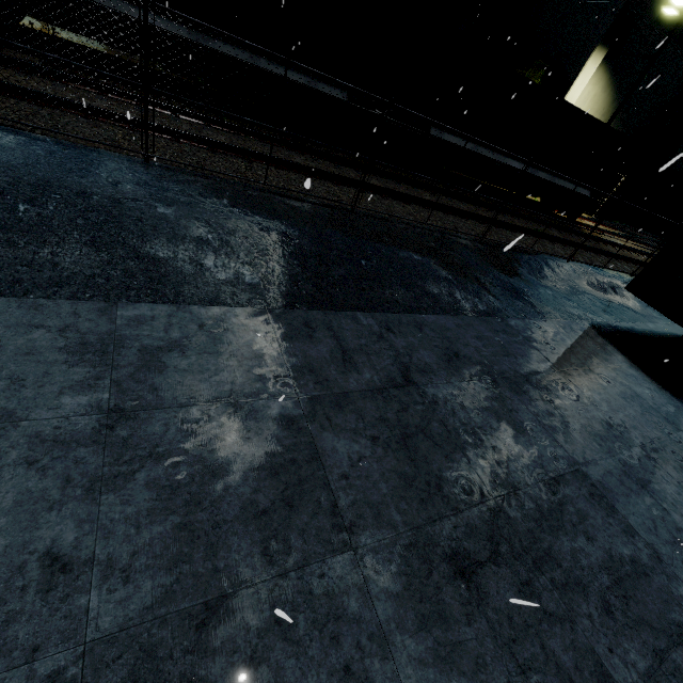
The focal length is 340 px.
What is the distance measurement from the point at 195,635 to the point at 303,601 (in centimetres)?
55

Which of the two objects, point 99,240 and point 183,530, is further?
point 99,240

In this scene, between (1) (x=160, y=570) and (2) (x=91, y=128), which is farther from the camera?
(2) (x=91, y=128)

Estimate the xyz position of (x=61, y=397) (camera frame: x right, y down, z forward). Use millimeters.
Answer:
(-1876, 375, 2287)

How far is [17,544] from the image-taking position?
1.67m

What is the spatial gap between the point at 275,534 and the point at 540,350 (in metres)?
4.85

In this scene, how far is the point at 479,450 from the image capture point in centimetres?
321

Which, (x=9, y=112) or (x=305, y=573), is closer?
(x=305, y=573)

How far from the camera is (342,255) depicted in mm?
6000

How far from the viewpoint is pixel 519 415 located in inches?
151

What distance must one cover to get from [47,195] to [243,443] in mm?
4375

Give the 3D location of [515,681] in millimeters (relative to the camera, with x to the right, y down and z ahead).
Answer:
(987, 1924, 1933)

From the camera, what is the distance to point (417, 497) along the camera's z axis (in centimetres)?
261

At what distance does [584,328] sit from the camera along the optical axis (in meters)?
6.72

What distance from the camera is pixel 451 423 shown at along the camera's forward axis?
3.38 meters

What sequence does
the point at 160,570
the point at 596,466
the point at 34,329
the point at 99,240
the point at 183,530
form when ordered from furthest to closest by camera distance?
the point at 99,240 → the point at 596,466 → the point at 34,329 → the point at 183,530 → the point at 160,570

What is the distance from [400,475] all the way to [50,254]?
4503mm

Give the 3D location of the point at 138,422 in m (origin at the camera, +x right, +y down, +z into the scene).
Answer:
(-1.39, 0.55, 2.34)

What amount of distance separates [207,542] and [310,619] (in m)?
0.70

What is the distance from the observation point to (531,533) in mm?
2717

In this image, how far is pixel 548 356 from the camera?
17.1 ft

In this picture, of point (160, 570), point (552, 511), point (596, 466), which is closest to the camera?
point (160, 570)

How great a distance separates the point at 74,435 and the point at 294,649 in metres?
1.77
